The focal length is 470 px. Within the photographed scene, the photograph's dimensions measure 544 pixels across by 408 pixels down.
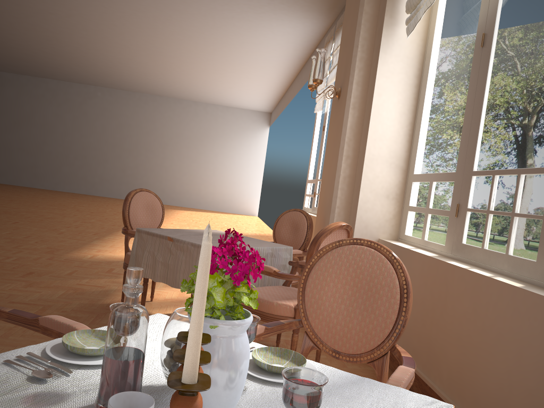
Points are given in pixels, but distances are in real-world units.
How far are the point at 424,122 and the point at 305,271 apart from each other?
7.26 ft

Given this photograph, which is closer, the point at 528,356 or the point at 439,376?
the point at 528,356

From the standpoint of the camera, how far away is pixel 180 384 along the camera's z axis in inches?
18.1

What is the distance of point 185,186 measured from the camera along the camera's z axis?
58.5ft

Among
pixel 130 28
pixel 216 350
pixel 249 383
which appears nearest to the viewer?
pixel 216 350

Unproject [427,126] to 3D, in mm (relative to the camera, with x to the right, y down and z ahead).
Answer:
(1115, -594, 3369)

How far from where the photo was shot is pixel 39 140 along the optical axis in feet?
56.4

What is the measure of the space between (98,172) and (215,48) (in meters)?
9.05

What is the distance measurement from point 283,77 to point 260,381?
11.9 m

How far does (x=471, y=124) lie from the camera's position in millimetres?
2743

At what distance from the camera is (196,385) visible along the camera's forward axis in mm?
462

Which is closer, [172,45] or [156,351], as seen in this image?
[156,351]

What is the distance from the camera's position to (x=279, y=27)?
855cm

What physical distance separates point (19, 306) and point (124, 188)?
14.8 meters

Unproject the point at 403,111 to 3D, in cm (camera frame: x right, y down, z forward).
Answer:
(100, -75, 358)

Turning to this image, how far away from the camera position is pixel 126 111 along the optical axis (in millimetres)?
17451

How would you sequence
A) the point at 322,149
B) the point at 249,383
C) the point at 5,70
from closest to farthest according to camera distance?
the point at 249,383 → the point at 322,149 → the point at 5,70

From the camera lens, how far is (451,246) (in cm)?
279

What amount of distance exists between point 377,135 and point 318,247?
1370mm

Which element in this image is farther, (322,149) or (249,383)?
(322,149)

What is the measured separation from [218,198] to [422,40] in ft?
48.5

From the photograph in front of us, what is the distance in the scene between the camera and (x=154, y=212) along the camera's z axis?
12.8 ft

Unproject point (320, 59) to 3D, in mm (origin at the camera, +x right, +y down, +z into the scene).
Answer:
(396, -1227, 3840)
